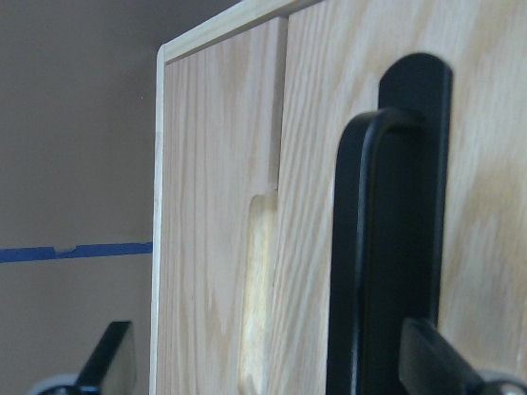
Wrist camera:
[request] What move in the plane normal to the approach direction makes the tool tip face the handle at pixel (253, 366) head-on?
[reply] left by 3 millimeters and down by 62 millimeters
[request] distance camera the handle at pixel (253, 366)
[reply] 258 millimeters
